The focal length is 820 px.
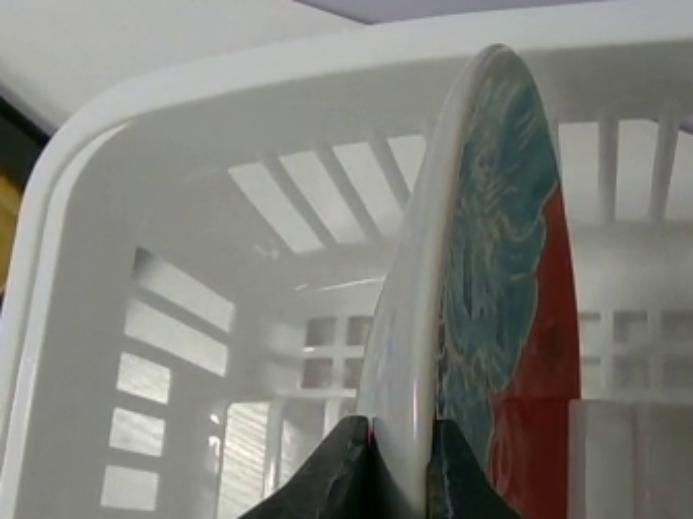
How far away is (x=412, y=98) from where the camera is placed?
266mm

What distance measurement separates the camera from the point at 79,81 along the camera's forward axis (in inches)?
18.95

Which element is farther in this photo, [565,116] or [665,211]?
[665,211]

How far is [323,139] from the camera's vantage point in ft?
0.945

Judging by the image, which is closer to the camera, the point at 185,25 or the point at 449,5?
the point at 449,5

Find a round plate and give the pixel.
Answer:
[487, 236]

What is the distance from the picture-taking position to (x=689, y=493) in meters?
0.303

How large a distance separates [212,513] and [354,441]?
248mm

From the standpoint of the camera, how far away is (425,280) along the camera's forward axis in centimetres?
13.7

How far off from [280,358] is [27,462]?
0.490ft

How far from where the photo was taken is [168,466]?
323 mm

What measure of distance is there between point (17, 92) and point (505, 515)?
0.467 m

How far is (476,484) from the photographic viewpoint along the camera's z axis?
0.340 feet

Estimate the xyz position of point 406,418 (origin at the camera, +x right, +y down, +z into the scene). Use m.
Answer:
(0.009, 0.025, 0.124)

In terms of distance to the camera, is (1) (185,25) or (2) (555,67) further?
(1) (185,25)

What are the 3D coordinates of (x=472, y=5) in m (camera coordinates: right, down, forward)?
(0.058, -0.115, 0.375)

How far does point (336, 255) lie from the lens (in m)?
0.371

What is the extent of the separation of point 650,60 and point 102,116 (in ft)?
0.568
